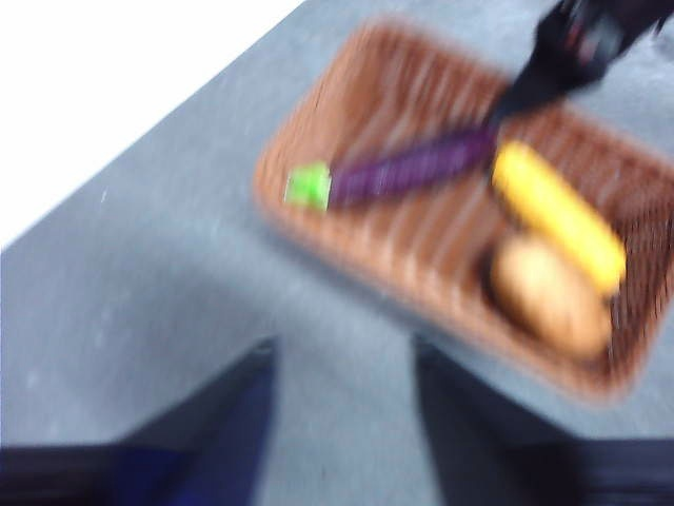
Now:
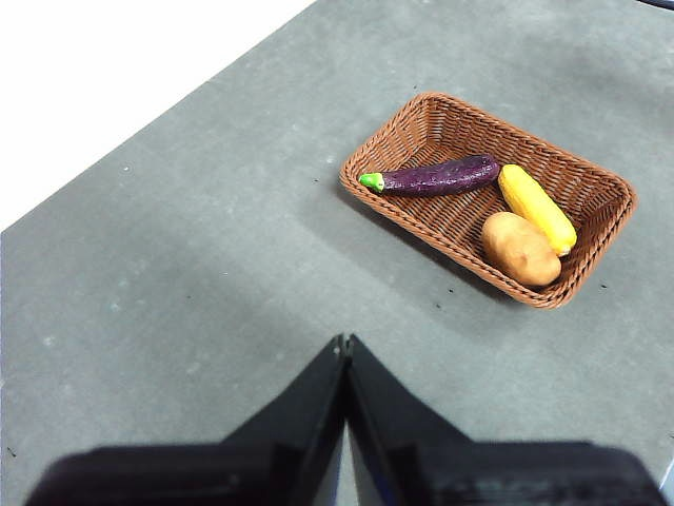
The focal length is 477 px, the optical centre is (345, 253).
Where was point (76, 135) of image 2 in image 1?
[51, 165]
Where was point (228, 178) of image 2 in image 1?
[209, 200]
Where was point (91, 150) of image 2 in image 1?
[67, 179]
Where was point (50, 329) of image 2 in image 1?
[33, 369]
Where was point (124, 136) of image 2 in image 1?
[101, 162]
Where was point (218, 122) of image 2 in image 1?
[197, 143]
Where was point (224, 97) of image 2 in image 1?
[202, 116]
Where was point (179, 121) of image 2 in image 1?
[157, 144]
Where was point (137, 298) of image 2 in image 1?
[122, 331]
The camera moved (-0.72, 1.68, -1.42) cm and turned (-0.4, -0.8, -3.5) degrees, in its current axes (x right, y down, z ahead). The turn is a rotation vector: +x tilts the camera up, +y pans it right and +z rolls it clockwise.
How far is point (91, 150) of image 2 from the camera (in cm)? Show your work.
Same point in image 1: (67, 179)
Lens distortion: small
With the camera's turn undone = (67, 179) rotated by (0.4, 0.8, 3.5) degrees = (81, 160)
Disparity in x = 81 − 91 = -10 px
Pixels from centre = 81 − 345 = -264 px
Depth = (focal length × move right − pixels from centre × move ahead) / disparity = (477 × (-0.72) − (-264) × (-1.42)) / (-10) = (-343.44 − 374.88) / (-10) = -718.32 / (-10) = 71.8 cm
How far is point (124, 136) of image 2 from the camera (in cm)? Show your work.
Same point in image 1: (101, 162)
Lens distortion: small
With the camera's turn undone = (101, 162) rotated by (0.4, 0.8, 3.5) degrees = (115, 145)
Disparity in x = 115 − 124 = -9 px, too small to triangulate
Depth ≈ 74.2 cm
